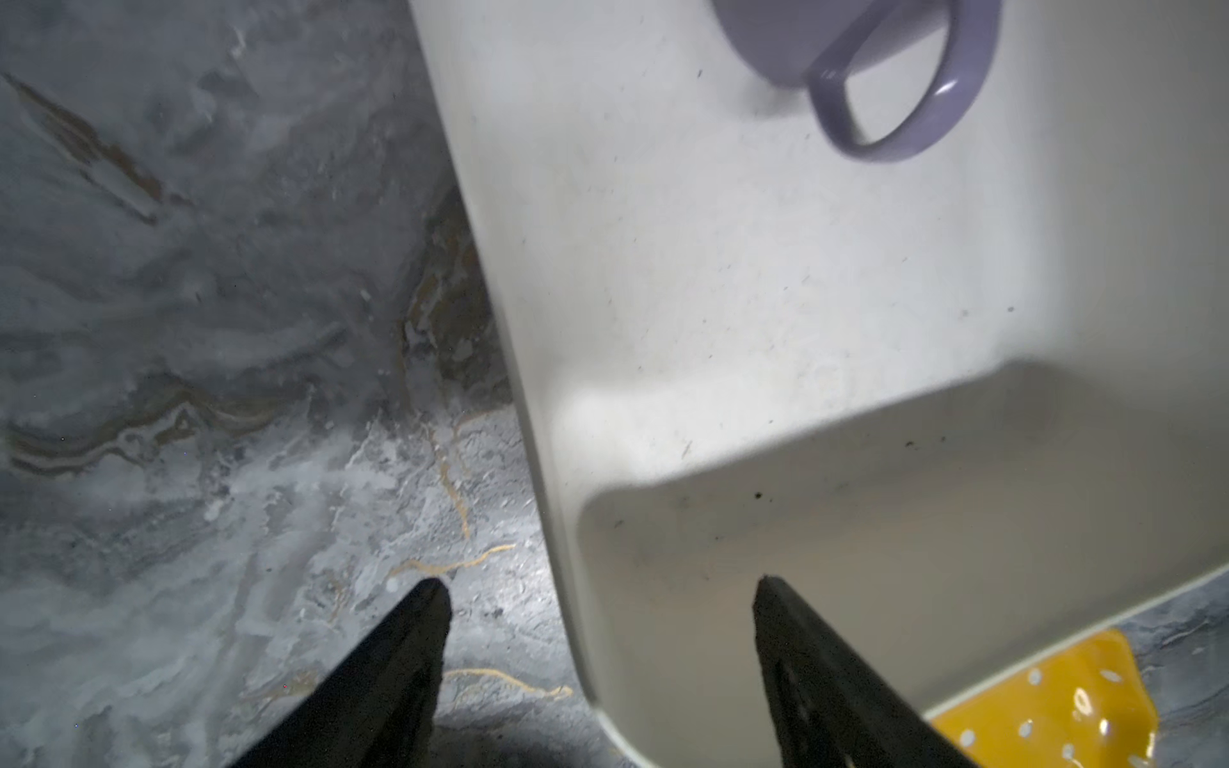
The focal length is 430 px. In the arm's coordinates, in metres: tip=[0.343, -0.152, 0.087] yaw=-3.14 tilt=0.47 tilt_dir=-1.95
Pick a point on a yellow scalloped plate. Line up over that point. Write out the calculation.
Yellow scalloped plate: at (1069, 713)
Spot straight below the gripper: (564, 495)
Offset right in the picture: about 0.256 m
Offset up in the picture: about -0.119 m
Picture right, in the arm's axes = (cos(yaw), sin(yaw)) = (cos(-3.14), sin(-3.14)) = (-1.000, -0.002)
Picture up, in the arm's axes = (-sin(yaw), cos(yaw)) = (0.002, -1.000)
Move = offset right * picture right + offset up * picture up = 0.256 * (-1.000, -0.002) + (-0.119) * (0.002, -1.000) = (-0.256, 0.118) m
New position = tip + move = (0.343, -0.152) + (-0.256, 0.118) = (0.087, -0.034) m
Length of the move = sqrt((-0.256)^2 + 0.118^2) = 0.282 m
Already lined up (within 0.02 m)? 0.282 >= 0.02, so no
